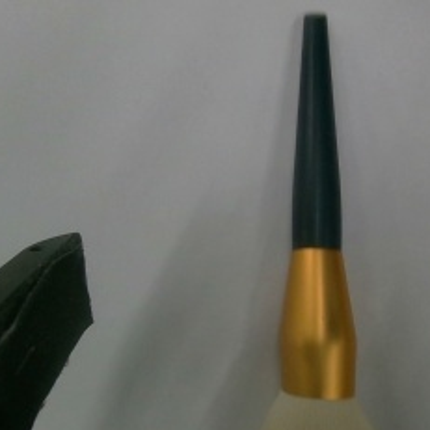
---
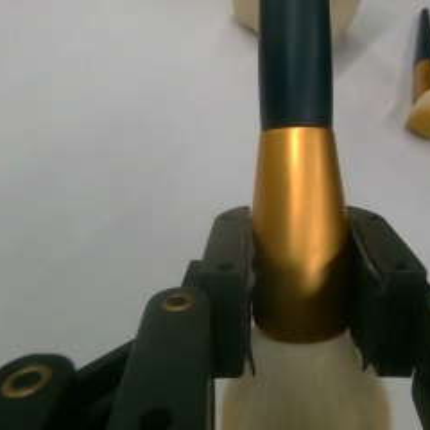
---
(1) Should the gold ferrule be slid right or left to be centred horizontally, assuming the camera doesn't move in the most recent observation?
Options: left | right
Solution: left
